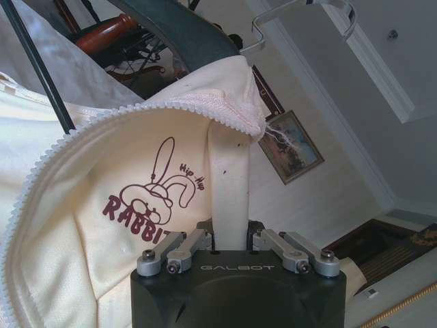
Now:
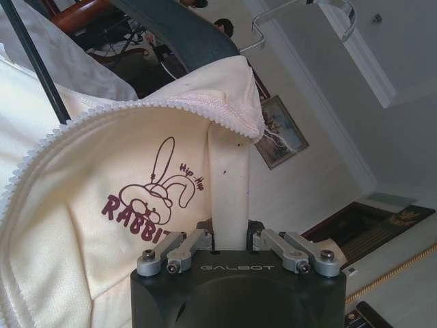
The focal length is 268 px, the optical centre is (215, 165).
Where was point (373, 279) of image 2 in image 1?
[396, 302]
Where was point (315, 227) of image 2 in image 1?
[332, 244]
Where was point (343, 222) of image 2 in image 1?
[362, 240]
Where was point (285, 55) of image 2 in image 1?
[299, 70]
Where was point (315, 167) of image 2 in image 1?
[331, 182]
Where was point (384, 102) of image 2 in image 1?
[402, 116]
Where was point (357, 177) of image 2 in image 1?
[375, 193]
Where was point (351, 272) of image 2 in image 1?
[372, 294]
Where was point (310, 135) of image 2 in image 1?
[325, 150]
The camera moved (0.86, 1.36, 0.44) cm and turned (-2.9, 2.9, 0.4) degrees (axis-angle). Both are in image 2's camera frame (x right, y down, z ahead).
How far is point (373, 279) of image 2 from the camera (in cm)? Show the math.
Match in image 1: (396, 302)
Lens distortion: small
Without the rotation = (396, 302) rotated by (2.9, -2.9, -0.4) degrees = (374, 280)
Shift in x = 374 - 373 = 1 px, too small to triangulate
Depth by eye ≈ 205.8 cm
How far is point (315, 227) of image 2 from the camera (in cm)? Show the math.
Match in image 1: (332, 244)
Lens distortion: small
Without the rotation = (332, 244) rotated by (2.9, -2.9, -0.4) degrees = (315, 227)
Shift in x = 315 - 315 = 0 px, too small to triangulate
Depth by eye ≈ 351.6 cm
